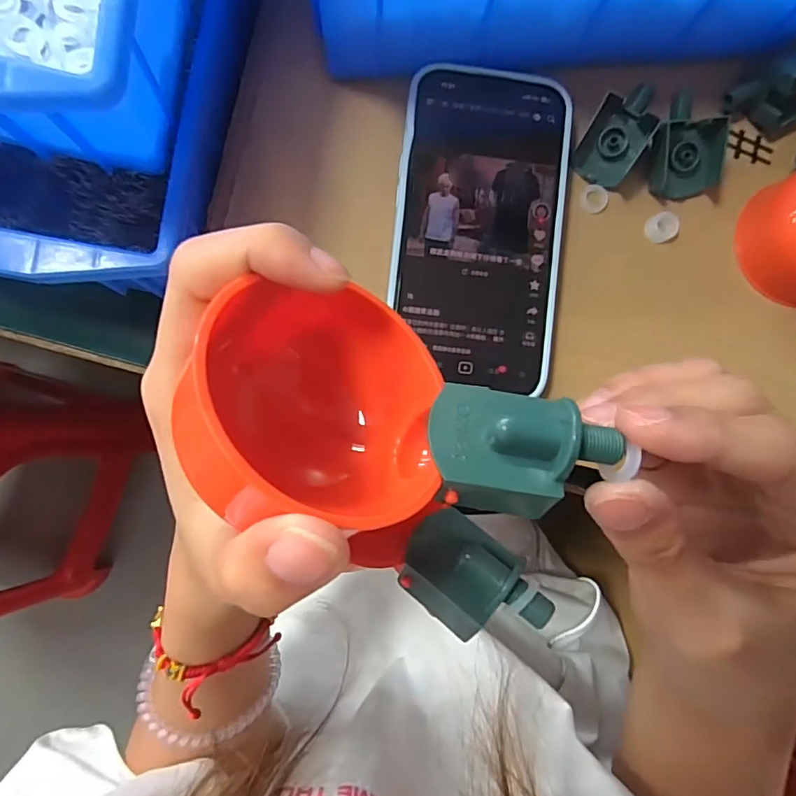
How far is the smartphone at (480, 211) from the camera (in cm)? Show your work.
Edges: (493, 70), (464, 384)
Real size parallel to the image plane ≈ 14.2 cm
Apparent size = √((493 − 464)² + (384 − 70)²) = 315 px
Focal length ≈ 520 px
Depth = focal length × real size / apparent size = 520 × 14.2 / 315 = 23.4 cm
